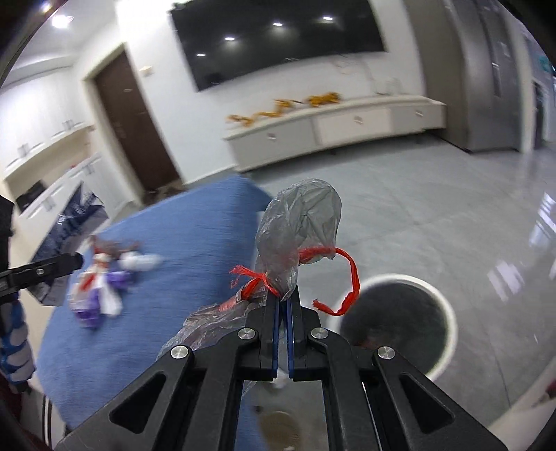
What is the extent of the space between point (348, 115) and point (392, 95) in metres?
0.579

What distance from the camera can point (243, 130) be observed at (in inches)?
53.49

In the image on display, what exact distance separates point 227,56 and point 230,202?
1.493 m

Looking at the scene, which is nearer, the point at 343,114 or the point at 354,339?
the point at 354,339

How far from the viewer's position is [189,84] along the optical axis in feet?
4.238

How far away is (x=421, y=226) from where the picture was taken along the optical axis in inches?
31.66

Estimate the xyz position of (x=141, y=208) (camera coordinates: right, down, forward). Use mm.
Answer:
(-1693, -333, 2184)

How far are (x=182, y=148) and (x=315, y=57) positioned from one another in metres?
1.351

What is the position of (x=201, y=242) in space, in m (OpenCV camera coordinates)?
(-0.127, 0.010, 0.323)

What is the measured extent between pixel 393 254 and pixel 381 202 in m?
0.364

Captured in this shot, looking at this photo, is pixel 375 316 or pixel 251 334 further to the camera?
pixel 375 316

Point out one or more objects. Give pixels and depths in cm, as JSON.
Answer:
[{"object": "white-rimmed round bin", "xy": [448, 312], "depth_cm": 29.0}]

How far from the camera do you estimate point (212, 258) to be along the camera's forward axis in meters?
0.286

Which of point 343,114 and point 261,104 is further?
point 261,104

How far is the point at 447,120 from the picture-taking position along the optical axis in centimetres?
120.9

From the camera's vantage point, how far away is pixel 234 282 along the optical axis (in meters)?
0.278

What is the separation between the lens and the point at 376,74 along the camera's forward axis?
1285 mm

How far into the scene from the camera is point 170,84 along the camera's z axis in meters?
1.262
